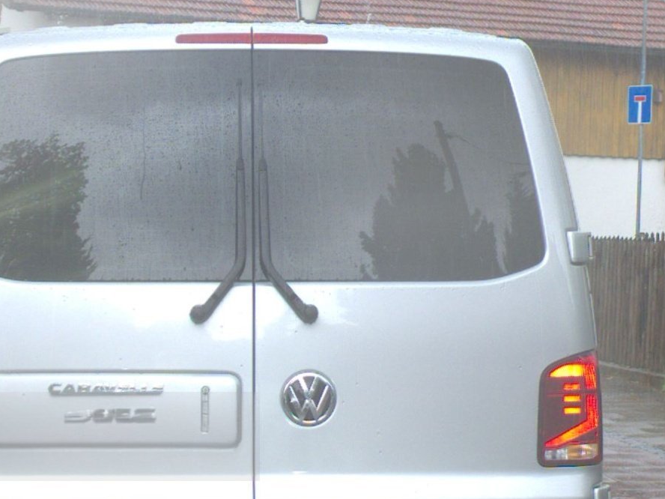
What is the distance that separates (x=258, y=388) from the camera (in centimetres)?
627

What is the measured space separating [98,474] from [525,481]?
104cm

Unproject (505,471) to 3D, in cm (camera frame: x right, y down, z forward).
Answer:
(42, 54, 627)

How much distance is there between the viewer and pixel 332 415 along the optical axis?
246 inches

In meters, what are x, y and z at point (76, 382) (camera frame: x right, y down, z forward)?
(-0.62, 0.32, 6.19)

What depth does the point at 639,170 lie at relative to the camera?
51.6 m

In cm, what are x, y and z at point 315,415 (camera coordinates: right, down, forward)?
(-4, 40, 619)

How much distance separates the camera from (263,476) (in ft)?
20.4

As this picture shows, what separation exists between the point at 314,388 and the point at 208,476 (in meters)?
0.33

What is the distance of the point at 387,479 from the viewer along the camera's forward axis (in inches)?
247

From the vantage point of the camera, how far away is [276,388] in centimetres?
627

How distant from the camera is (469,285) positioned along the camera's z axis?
20.5ft

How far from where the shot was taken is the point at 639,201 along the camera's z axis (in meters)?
51.7

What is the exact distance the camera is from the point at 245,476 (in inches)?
245
